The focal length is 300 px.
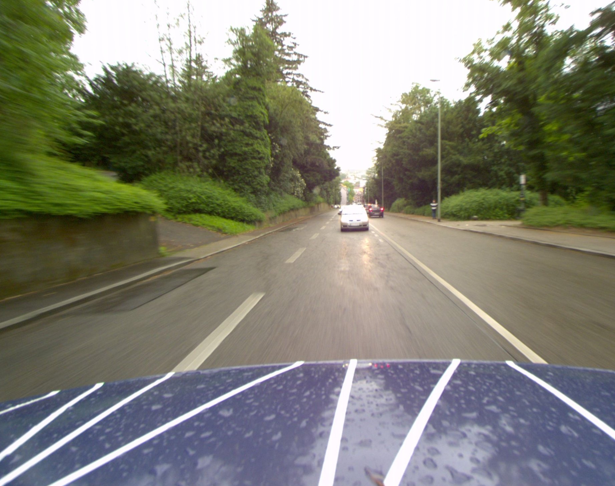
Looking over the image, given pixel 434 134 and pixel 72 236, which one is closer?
pixel 72 236

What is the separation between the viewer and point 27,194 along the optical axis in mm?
6680

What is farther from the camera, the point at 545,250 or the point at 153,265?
the point at 153,265

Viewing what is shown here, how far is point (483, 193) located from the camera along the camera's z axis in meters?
20.6

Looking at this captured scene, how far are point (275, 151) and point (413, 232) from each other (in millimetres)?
14259

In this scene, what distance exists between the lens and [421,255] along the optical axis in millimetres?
9001

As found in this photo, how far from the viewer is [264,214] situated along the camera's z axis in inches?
890

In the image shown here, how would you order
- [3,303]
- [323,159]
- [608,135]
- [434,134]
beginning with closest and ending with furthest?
1. [3,303]
2. [608,135]
3. [434,134]
4. [323,159]

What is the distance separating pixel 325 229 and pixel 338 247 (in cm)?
925

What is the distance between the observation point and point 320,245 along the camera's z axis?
12919 mm

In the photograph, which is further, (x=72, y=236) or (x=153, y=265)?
(x=153, y=265)

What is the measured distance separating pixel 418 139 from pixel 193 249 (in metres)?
23.2

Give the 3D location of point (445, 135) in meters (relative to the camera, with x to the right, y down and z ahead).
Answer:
(12.39, -9.58, 24.85)

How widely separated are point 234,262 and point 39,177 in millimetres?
4988

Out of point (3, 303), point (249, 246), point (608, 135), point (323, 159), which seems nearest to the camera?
point (3, 303)

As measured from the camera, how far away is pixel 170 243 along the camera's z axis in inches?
540

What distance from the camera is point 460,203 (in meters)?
20.7

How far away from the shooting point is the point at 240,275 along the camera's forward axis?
822cm

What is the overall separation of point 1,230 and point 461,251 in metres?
10.7

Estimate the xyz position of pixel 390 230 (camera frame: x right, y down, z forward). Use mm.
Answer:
(4932, -703, 17177)

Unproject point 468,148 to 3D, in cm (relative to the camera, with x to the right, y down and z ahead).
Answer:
(1427, -821, 2426)

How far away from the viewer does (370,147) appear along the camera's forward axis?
44816 millimetres

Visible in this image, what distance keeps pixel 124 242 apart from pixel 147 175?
1319 centimetres
